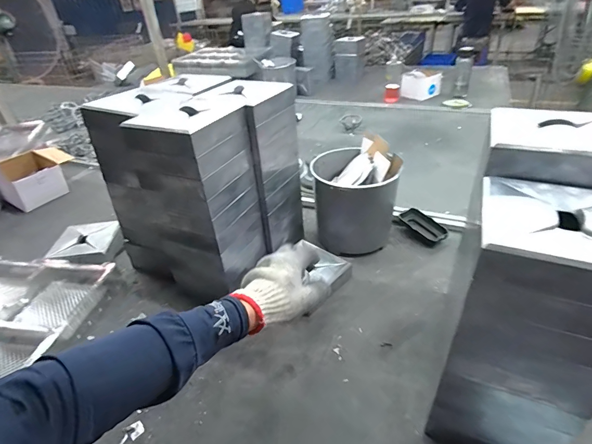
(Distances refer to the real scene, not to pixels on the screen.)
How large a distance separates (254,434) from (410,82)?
1550mm

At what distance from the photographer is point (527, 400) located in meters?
0.349

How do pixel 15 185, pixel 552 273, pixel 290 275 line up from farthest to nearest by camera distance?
pixel 15 185, pixel 290 275, pixel 552 273

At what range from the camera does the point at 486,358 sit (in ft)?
1.132

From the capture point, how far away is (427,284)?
0.665m

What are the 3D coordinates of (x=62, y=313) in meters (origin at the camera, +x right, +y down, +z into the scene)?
(-0.435, 0.171, 0.651)

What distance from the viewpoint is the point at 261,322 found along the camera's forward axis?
423 mm

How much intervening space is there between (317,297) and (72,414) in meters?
0.292

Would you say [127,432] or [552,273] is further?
[127,432]

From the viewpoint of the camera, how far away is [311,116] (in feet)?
4.876

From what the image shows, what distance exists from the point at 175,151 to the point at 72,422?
0.323 metres

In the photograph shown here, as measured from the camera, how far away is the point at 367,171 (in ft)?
2.266

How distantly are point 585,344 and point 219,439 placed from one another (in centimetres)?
42.4

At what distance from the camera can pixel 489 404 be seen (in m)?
0.375

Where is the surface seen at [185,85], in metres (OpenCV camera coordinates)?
(-0.213, -0.265, 0.675)

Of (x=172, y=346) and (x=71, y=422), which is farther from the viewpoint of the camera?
(x=172, y=346)

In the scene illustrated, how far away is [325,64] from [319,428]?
5.942ft

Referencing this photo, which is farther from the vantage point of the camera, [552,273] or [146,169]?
[146,169]

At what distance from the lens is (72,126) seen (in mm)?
1510

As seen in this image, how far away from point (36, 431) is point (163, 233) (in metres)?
0.380

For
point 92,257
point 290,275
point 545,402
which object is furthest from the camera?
point 92,257

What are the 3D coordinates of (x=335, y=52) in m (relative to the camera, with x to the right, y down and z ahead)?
(0.212, -0.904, 1.865)

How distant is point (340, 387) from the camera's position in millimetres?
508
